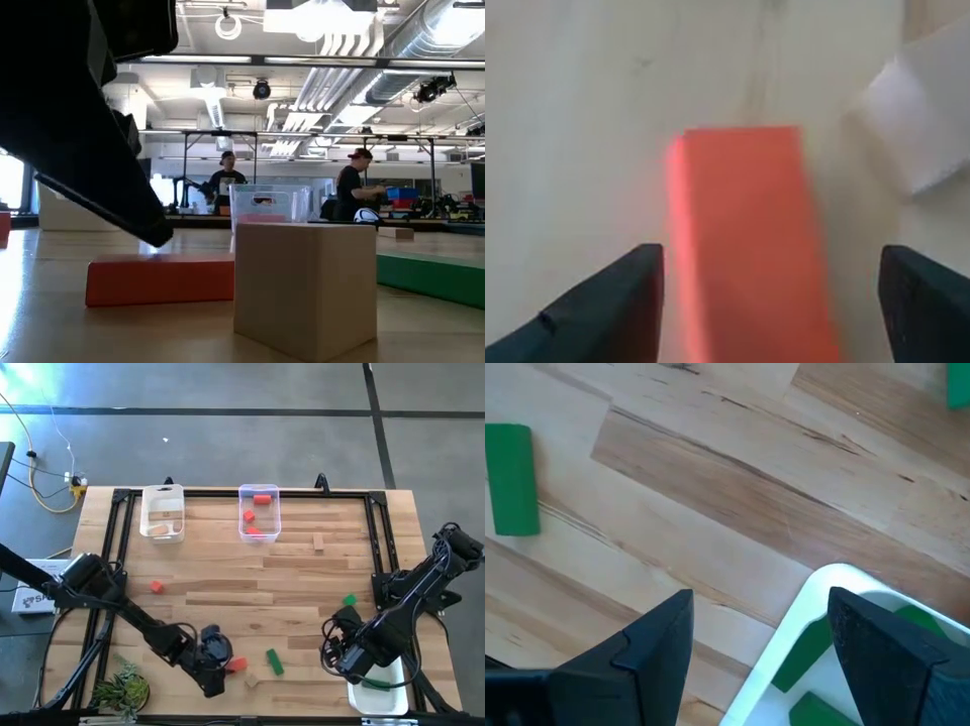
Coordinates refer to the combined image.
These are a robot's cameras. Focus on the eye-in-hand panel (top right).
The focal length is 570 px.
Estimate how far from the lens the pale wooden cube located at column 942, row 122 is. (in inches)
5.4 inches
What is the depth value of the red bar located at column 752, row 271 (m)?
0.119 meters
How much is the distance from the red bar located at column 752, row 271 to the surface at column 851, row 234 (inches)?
1.5 inches
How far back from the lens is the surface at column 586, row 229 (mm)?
132 millimeters
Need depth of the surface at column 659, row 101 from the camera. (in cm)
14.8 centimeters
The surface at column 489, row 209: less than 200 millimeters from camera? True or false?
true
